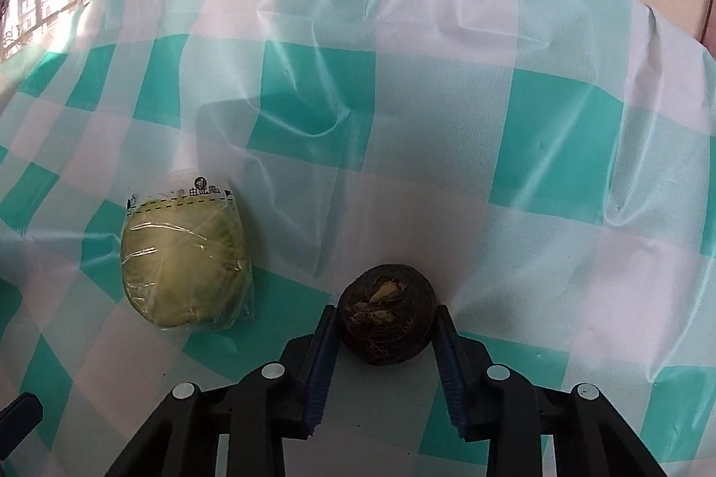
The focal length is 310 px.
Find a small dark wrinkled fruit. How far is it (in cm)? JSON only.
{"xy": [387, 308], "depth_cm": 10.9}
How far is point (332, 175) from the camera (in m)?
0.132
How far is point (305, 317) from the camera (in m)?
0.129
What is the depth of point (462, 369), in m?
0.081
